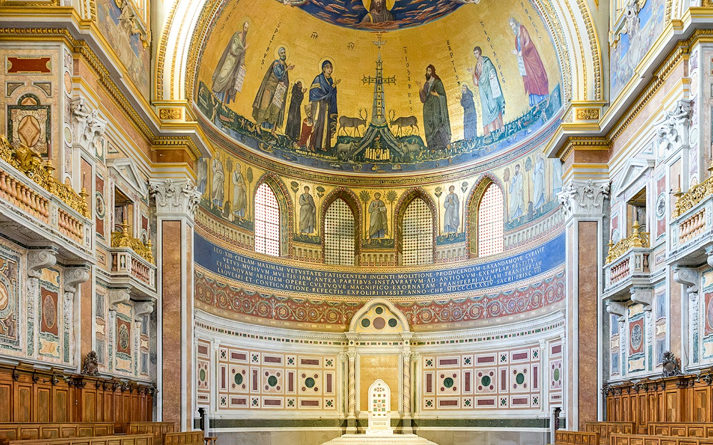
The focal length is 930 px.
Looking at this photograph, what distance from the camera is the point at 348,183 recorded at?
3905cm

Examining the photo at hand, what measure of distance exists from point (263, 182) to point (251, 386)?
26.0 feet

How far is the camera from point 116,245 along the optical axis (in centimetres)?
2437

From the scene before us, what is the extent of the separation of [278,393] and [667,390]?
57.0ft

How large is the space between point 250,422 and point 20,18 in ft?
60.2

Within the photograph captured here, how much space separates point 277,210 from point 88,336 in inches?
641

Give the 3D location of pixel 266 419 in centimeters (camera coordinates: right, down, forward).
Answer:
(-333, 734, 3476)

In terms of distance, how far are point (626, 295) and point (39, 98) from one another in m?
16.0

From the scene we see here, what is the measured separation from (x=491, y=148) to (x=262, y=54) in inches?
378

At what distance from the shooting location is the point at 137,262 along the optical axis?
2564 centimetres

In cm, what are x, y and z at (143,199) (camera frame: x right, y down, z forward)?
(-637, -68, 2795)

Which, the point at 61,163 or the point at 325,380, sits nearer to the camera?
the point at 61,163

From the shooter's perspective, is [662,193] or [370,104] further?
[370,104]

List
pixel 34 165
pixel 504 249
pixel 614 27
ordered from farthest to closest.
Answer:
pixel 504 249 > pixel 614 27 > pixel 34 165

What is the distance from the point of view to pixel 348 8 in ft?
118

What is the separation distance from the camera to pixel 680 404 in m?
21.0

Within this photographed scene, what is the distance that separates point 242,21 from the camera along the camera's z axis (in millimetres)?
32692

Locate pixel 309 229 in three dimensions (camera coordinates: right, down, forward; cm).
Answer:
(-191, 27, 3818)

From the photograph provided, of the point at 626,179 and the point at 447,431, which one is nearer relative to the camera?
the point at 626,179

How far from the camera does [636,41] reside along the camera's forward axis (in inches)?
1019

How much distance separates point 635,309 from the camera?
2557 cm

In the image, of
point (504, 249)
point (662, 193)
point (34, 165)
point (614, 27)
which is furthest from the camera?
point (504, 249)

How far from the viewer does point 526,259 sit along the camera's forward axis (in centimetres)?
3397
